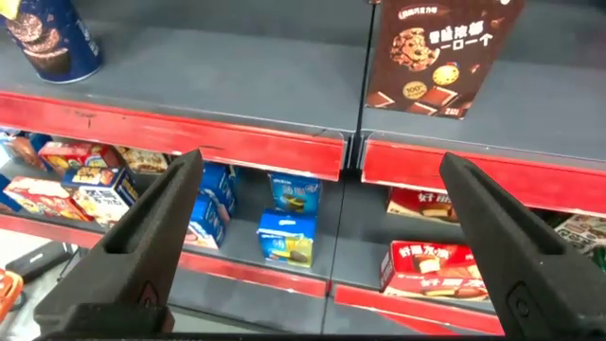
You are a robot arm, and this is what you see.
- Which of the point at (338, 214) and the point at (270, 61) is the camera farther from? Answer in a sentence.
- For the point at (338, 214) versus the point at (270, 61), the deeper object is the point at (338, 214).
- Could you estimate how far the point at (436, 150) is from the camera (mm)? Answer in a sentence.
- The estimated depth of the point at (436, 150) from the camera is 260 mm.
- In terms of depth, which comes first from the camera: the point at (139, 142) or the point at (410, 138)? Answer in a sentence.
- The nearer to the camera, of the point at (139, 142) and the point at (410, 138), is the point at (410, 138).
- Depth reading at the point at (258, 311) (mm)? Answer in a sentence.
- The depth of the point at (258, 311) is 872 mm.
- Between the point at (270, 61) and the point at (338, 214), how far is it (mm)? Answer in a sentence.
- The Euclidean distance from the point at (338, 214) to the point at (270, 61) measures 455 mm.
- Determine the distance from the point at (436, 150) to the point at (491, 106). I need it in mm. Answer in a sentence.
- Measured in 3D, the distance from the point at (436, 150) to the point at (491, 106) is 86 mm.
